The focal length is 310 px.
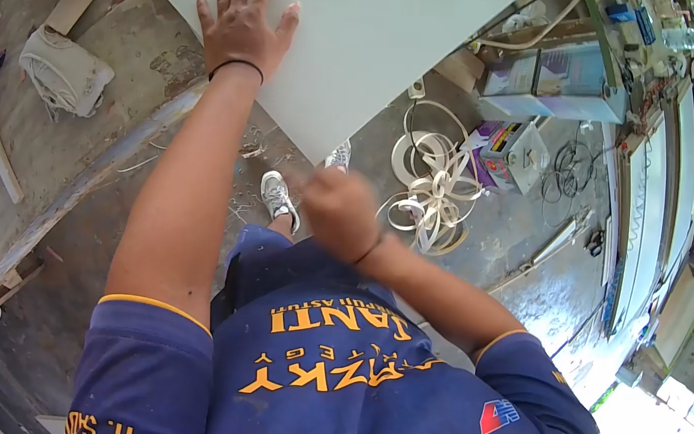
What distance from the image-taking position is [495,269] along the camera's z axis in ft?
5.622

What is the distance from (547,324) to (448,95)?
2.119 metres

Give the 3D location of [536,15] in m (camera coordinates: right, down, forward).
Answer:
(1.097, -1.092, 1.234)

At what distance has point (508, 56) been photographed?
4.051 feet

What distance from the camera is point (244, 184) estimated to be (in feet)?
3.960

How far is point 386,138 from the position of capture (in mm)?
1328

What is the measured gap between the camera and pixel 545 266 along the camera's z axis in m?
1.864

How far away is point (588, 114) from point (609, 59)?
440 mm

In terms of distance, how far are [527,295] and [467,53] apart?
164.9 cm

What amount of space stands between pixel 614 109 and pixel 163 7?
130.6cm

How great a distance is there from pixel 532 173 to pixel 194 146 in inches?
51.82

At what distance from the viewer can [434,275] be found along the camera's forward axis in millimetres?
354

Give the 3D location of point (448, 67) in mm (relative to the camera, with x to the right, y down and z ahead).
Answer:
(486, -689, 1288)

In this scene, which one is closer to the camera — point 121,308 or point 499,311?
point 121,308

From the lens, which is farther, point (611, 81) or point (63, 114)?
point (611, 81)

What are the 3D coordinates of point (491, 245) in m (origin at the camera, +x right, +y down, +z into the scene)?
(0.828, 0.177, 1.651)

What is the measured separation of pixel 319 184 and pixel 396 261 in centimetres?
12.6

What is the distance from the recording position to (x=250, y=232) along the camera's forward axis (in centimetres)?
75.8

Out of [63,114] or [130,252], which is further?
[63,114]

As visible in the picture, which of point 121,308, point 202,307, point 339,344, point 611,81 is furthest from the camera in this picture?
point 611,81

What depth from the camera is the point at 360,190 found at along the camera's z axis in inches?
14.12

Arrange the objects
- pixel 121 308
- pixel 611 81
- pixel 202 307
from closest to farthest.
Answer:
pixel 121 308 < pixel 202 307 < pixel 611 81

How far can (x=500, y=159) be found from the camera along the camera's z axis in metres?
1.142
